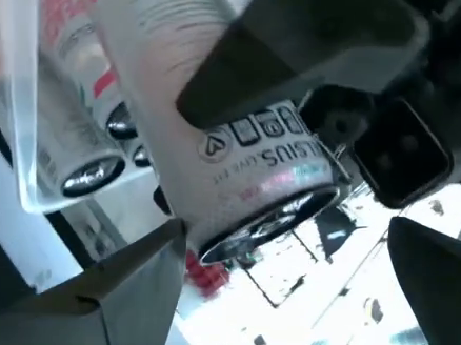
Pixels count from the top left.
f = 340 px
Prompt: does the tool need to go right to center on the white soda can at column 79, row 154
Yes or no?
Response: No

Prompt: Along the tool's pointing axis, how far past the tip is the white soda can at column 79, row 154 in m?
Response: 0.133 meters

